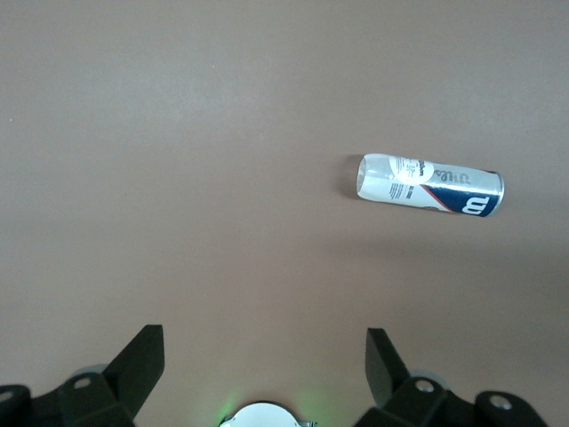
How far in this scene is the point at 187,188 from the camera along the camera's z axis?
609 millimetres

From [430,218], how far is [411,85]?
8.92 inches

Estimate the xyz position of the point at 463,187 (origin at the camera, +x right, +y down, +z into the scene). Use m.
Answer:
(0.267, -0.045, 0.518)

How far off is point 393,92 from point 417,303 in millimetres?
379

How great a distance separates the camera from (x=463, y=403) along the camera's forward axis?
10.5 cm

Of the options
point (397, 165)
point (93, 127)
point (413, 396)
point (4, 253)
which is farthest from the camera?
point (4, 253)

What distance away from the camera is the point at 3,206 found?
0.63 m

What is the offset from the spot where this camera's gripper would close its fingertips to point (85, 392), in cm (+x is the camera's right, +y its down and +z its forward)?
(-4.8, -1.1, -6.5)

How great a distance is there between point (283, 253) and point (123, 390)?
20.34 inches

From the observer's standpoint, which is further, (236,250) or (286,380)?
(286,380)

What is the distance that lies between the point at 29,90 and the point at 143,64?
0.674 ft

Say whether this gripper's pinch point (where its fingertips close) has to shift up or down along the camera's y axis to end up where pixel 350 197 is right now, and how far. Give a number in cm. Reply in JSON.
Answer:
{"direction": "up", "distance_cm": 9.6}

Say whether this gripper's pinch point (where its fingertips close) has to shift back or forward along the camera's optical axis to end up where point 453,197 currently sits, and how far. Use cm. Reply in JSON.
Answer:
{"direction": "forward", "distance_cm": 35.9}

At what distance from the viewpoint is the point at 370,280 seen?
634 mm

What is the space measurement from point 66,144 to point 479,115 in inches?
27.86

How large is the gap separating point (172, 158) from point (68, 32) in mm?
258

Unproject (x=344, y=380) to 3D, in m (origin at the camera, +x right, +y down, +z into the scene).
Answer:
(0.114, 0.325, 0.684)

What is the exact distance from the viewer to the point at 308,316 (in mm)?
655

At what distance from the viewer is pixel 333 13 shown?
53.8cm

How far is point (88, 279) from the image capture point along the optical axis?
0.66 m

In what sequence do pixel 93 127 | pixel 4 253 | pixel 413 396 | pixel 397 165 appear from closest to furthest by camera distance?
1. pixel 413 396
2. pixel 397 165
3. pixel 93 127
4. pixel 4 253

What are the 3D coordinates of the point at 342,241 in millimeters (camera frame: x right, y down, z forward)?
(99, 43, 620)

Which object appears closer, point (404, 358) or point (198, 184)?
point (198, 184)

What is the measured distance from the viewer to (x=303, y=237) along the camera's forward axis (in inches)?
24.45

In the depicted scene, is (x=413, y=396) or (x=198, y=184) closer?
(x=413, y=396)

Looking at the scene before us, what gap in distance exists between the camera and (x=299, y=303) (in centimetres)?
65.0

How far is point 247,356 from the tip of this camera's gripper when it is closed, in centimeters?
56.3
